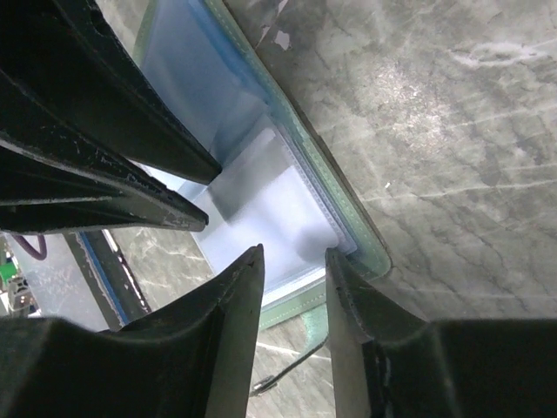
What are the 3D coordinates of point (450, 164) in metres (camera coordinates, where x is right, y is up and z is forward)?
(0.052, 0.014, 0.110)

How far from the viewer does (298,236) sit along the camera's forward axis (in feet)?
0.539

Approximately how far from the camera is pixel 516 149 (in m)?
0.096

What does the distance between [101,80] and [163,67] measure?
0.198 feet

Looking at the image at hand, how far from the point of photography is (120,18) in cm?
22.1

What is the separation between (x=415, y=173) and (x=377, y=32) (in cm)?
4.6

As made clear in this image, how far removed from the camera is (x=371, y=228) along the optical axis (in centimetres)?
13.8

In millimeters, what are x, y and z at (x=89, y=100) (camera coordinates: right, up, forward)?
(-75, 43, 155)

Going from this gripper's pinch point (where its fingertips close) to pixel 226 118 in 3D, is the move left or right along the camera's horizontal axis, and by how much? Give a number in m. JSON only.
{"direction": "left", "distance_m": 0.029}

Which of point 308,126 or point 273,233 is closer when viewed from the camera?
point 308,126

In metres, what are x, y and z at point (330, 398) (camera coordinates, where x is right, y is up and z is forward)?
(0.026, -0.094, 0.186)

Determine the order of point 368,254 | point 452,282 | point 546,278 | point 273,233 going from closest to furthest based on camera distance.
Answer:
point 546,278 → point 452,282 → point 368,254 → point 273,233

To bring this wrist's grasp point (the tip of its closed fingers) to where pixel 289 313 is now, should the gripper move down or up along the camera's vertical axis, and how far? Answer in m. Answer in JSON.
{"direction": "down", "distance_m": 0.034}

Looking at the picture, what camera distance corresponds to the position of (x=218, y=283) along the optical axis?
0.103 meters

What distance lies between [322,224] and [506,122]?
78mm

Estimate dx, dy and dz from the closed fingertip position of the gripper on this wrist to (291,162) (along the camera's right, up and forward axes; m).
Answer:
(0.000, 0.037, 0.005)

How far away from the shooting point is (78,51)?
137mm

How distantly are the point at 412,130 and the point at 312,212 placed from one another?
55mm

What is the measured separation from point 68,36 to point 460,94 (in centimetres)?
12.8

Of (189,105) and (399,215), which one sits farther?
(189,105)

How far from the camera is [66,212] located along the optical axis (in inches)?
6.50

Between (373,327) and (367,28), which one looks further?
(367,28)

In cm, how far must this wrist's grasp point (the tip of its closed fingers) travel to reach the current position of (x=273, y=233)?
2.6

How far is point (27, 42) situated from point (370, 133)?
0.404ft

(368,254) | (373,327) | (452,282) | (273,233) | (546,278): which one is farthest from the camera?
(273,233)

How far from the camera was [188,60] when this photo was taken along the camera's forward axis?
0.180 meters

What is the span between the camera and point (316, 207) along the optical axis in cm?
15.2
